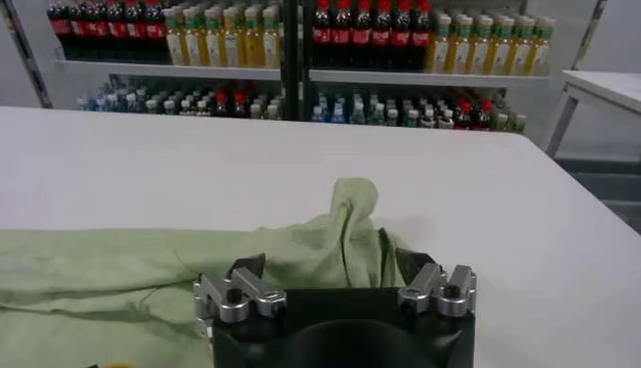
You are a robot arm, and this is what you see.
The distance from the camera to the spot at (566,40) is 1.12 m.
Out of the spot at (134,195) and the spot at (81,64), the one further from the camera is the spot at (81,64).
Straight-line distance, the spot at (503,65) to the spot at (103,37): 1.48 m.
